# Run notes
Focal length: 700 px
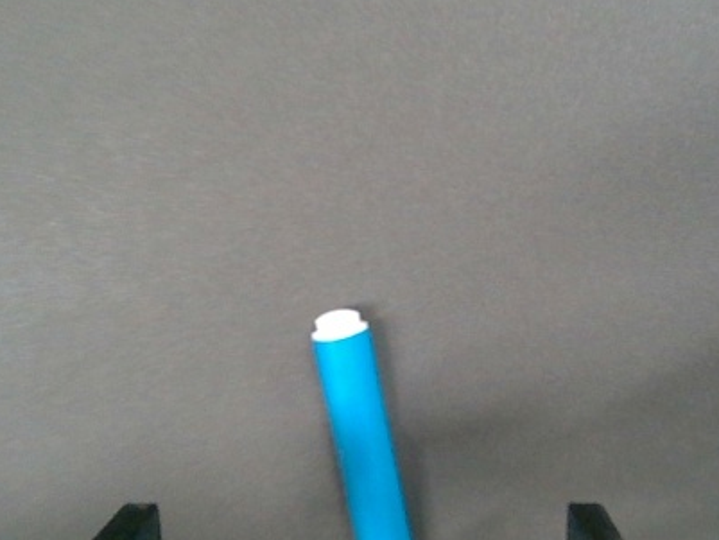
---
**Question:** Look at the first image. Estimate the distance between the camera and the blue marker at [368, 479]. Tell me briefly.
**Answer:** 19.3 cm or so.

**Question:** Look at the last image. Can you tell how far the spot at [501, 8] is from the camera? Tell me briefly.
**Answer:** Somewhere near 18.6 cm.

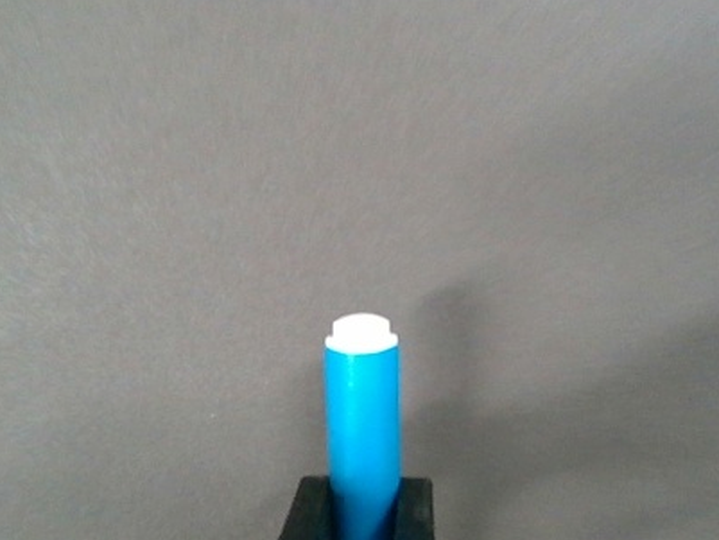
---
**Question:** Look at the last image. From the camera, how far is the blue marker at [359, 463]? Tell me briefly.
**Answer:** Somewhere near 14.4 cm.

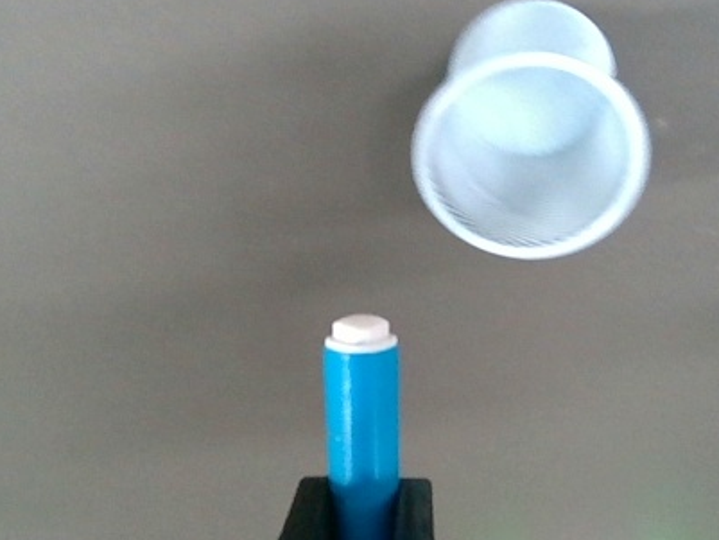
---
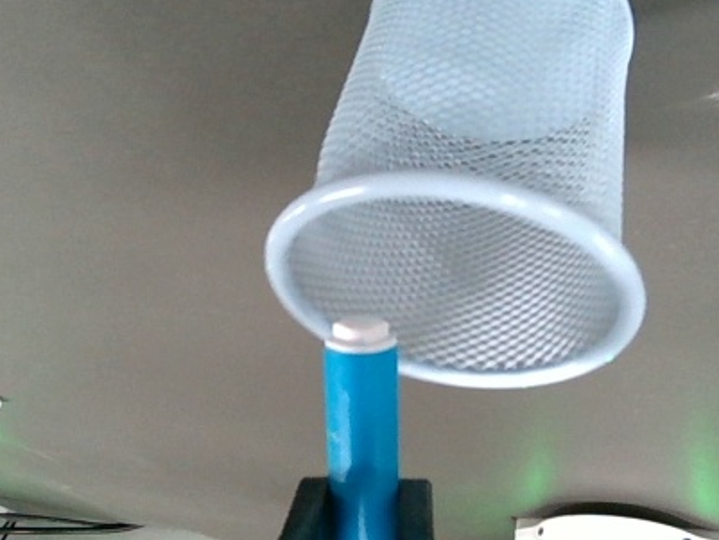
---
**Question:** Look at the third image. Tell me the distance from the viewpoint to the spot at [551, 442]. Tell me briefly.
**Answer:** Roughly 49.7 cm from the viewpoint.

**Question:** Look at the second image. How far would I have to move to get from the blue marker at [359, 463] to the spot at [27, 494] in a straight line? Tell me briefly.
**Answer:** Roughly 11.2 cm.

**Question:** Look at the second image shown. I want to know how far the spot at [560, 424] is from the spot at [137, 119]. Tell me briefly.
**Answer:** About 14.1 cm, straight-line.

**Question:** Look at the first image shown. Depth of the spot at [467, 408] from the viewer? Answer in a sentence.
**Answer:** I'd estimate 19.8 cm.

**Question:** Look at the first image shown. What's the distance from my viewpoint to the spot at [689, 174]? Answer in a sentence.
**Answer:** The depth is 18.5 cm.

